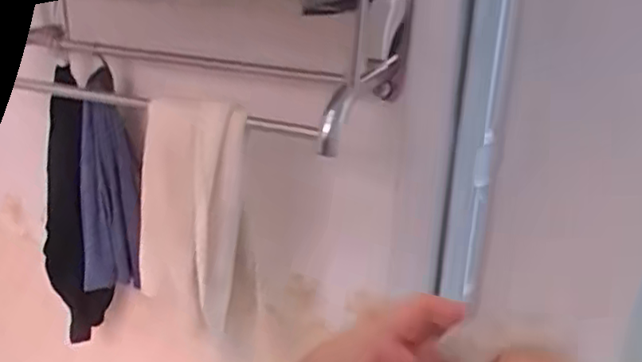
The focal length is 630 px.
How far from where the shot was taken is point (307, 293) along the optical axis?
90.4 centimetres

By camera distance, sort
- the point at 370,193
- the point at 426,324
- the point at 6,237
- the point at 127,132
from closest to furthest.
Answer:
the point at 426,324, the point at 370,193, the point at 127,132, the point at 6,237

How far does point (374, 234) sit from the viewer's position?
87.0 centimetres

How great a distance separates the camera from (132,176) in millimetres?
917

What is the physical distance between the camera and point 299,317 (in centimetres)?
91.9

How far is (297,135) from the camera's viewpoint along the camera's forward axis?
0.66 meters

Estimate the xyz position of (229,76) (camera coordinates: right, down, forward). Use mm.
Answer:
(-120, -137, 820)

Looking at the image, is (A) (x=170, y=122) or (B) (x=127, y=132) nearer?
(A) (x=170, y=122)

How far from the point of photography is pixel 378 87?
2.566 ft

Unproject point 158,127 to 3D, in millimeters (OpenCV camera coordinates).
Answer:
(-193, -63, 750)

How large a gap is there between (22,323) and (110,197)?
1.707ft

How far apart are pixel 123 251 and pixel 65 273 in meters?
0.16

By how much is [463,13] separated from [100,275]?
0.65 meters

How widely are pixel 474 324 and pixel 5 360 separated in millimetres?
1270

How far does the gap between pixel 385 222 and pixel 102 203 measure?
422mm

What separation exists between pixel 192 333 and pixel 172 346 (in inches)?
2.39

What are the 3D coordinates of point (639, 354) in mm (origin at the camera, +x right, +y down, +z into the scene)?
(255, 139, 504)

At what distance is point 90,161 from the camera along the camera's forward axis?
91.8 centimetres

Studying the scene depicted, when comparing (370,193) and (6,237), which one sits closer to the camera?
(370,193)

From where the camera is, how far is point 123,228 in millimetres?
935

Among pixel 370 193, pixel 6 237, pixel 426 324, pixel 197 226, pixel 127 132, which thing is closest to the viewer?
pixel 426 324

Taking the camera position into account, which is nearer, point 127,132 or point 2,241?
point 127,132

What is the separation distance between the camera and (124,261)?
95.0 cm
